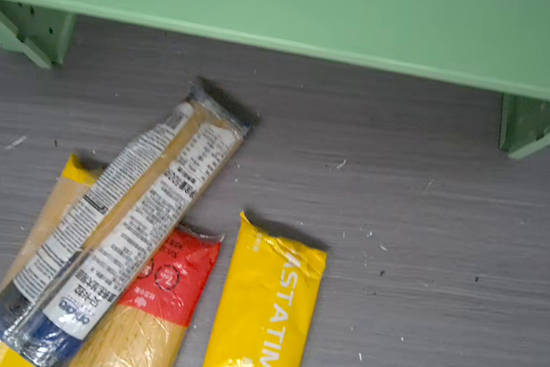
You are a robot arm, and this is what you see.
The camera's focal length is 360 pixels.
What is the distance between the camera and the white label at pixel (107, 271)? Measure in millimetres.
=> roughly 305 millimetres
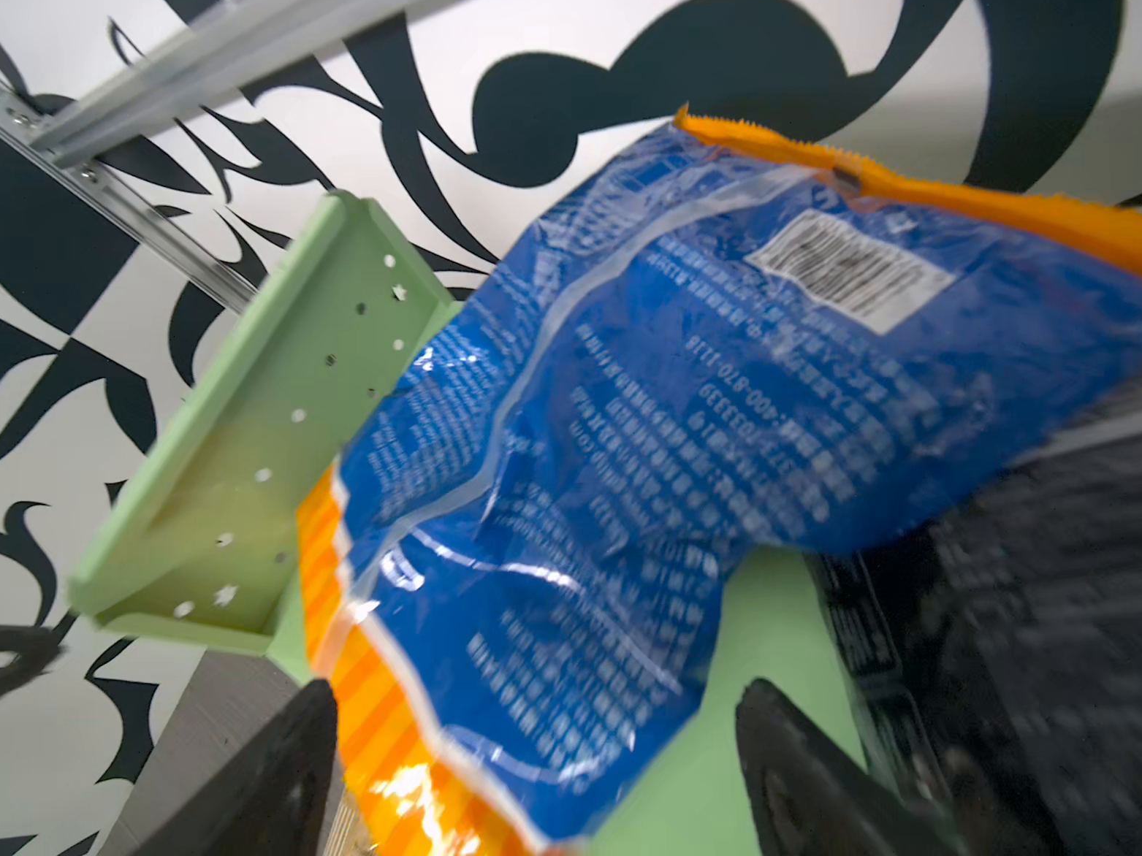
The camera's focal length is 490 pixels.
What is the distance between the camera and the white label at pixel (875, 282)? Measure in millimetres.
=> roughly 113 millimetres
